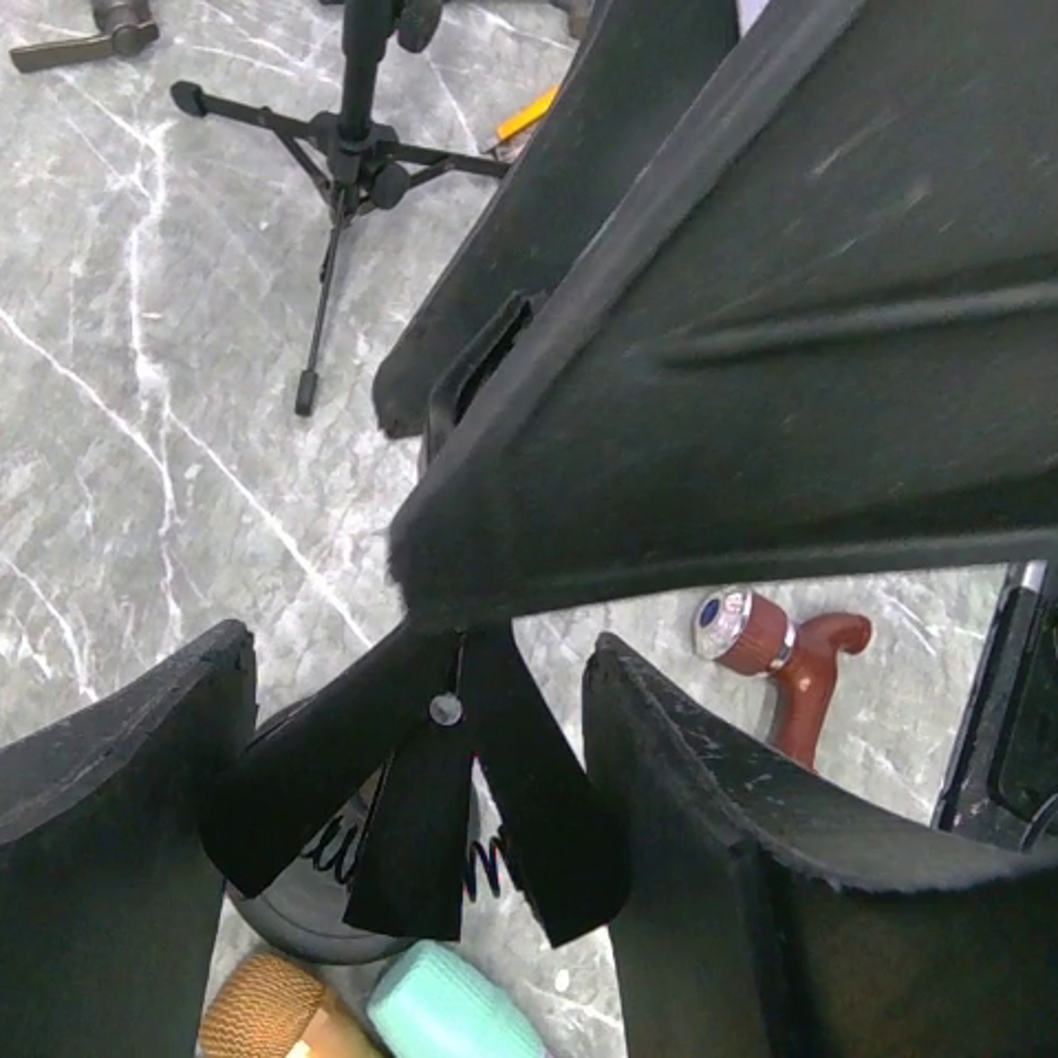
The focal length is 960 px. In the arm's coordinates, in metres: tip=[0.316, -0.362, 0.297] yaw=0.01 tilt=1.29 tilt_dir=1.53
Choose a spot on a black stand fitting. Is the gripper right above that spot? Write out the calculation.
Black stand fitting: at (411, 816)
Where the gripper would land: (421, 646)
Error right in the picture ≈ -0.002 m
Error up in the picture ≈ -0.027 m
Picture right, in the arm's axes = (cos(yaw), sin(yaw)) = (cos(0.01), sin(0.01)) = (1.000, 0.010)
Picture up, in the arm's axes = (-sin(yaw), cos(yaw)) = (-0.010, 1.000)
Move = error right · picture right + error up · picture up = -0.002 · (1.000, 0.010) + (-0.027) · (-0.010, 1.000) = (-0.002, -0.027) m
Goal = tip + move = (0.316, -0.362) + (-0.002, -0.027) = (0.314, -0.389) m
Distance to move = √((-0.002)² + (-0.027)²) = 0.027 m
Lined up (within 0.02 m)? 0.027 ≥ 0.02, so no
